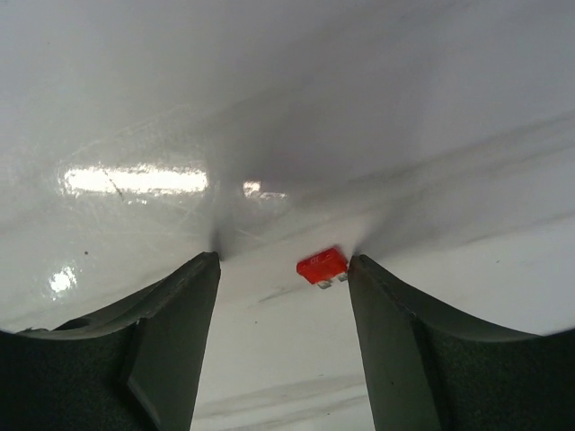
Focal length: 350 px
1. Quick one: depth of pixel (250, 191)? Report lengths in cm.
Around 13.1cm.
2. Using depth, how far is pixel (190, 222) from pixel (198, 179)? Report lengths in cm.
Around 2.1cm.
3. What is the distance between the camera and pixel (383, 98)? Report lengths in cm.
Around 10.8cm.
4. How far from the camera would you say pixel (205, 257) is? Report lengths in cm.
Around 13.5cm.
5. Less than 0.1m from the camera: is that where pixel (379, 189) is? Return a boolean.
False
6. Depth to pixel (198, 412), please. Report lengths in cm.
Around 24.4cm.
